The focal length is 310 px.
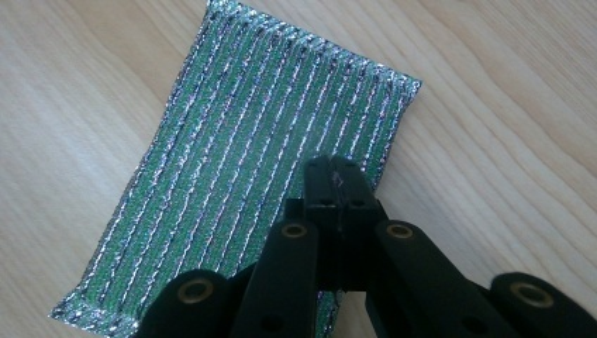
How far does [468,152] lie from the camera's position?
0.135 meters

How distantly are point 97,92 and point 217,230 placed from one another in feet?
0.260

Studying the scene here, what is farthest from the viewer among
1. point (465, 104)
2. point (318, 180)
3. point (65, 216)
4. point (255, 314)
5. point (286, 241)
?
point (465, 104)

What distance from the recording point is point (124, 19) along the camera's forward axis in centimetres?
13.1

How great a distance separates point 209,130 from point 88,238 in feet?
0.210

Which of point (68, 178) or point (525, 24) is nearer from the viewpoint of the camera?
point (68, 178)

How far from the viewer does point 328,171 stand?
97mm

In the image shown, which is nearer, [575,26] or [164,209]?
[164,209]

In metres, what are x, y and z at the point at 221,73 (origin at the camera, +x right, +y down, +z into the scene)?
(-0.028, -0.035, 0.112)

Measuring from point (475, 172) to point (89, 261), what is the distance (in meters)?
0.161

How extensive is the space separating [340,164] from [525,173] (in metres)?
0.094

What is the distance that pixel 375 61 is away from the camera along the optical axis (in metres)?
0.138

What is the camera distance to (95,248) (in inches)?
4.54

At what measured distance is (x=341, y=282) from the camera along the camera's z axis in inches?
3.14

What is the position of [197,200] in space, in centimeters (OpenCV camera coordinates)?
(-4.0, 1.3, 12.1)

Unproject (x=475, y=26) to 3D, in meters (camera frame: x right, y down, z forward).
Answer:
(0.085, -0.068, 0.145)

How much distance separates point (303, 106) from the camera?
0.113m

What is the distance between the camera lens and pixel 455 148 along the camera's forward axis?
5.29 inches

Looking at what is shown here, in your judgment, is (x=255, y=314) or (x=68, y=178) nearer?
(x=255, y=314)

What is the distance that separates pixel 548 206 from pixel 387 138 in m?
0.078

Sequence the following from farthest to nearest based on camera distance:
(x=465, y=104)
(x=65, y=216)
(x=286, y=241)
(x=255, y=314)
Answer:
(x=465, y=104)
(x=65, y=216)
(x=286, y=241)
(x=255, y=314)

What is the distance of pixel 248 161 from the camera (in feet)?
0.347
